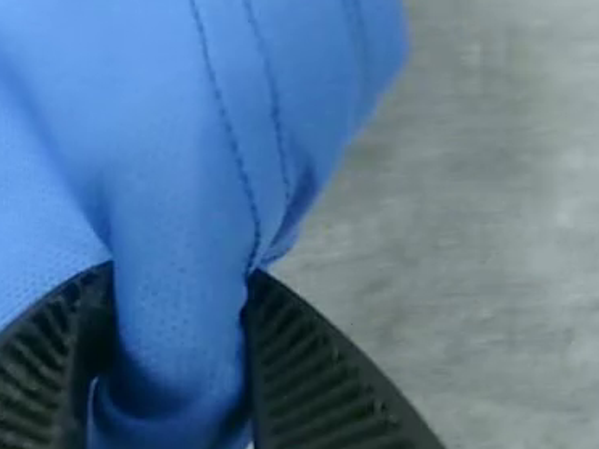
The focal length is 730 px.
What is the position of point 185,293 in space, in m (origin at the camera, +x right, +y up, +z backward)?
(-0.019, -0.011, -0.119)

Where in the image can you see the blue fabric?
(78, 115)

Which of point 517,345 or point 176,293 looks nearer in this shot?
point 176,293

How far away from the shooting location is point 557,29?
0.19 meters

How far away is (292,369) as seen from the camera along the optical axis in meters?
0.11

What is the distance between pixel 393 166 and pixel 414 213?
0.01 meters

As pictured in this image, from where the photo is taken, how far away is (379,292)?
20.1 cm

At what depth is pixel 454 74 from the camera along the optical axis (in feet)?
0.63

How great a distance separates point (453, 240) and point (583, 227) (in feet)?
0.12

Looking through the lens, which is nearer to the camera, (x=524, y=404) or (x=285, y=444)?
(x=285, y=444)

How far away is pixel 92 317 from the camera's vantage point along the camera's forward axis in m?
0.11

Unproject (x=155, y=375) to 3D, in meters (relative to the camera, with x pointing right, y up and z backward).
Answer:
(-0.024, -0.025, -0.121)

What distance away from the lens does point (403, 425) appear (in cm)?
9.6

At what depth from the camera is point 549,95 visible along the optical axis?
197mm

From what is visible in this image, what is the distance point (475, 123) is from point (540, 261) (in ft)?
0.14

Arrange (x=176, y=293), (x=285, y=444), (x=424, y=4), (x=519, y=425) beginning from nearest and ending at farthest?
(x=285, y=444) < (x=176, y=293) < (x=424, y=4) < (x=519, y=425)

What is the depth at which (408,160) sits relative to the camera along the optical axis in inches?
7.67

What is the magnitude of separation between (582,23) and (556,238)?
56 mm
